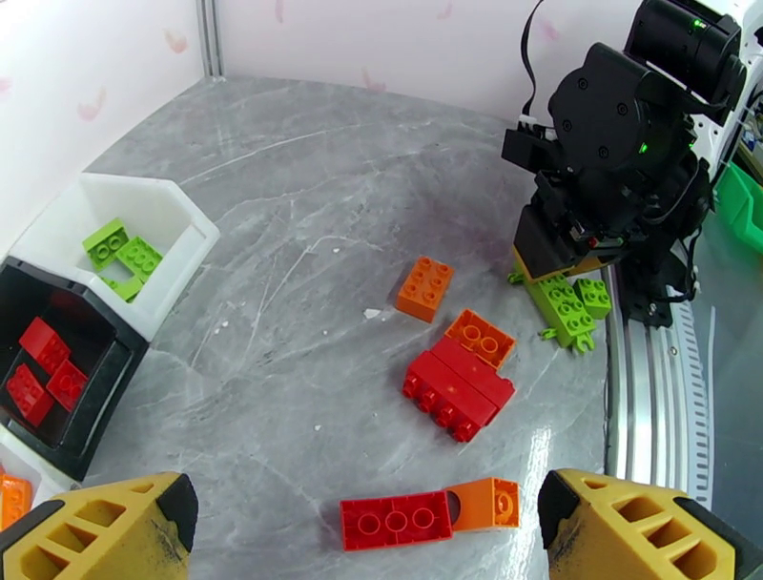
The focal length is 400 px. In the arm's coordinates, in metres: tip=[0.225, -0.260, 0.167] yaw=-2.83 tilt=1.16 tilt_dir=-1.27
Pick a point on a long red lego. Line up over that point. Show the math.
Long red lego: at (396, 521)
Where the gripper would land: (364, 538)
Error right in the picture ≈ 0.018 m
Error up in the picture ≈ 0.011 m
Picture right, in the arm's axes = (cos(yaw), sin(yaw)) = (cos(-2.83), sin(-2.83)) = (-0.952, -0.307)
Picture up, in the arm's axes = (-sin(yaw), cos(yaw)) = (0.307, -0.952)
Move = error right × picture right + error up × picture up = 0.018 × (-0.952, -0.307) + 0.011 × (0.307, -0.952) = (-0.014, -0.016) m
Target = tip + move = (0.225, -0.260) + (-0.014, -0.016) = (0.211, -0.276) m
Length of the move = √((-0.014)² + (-0.016)²) = 0.021 m
Lined up to begin with (within 0.02 m)? 0.021 ≥ 0.02, so no
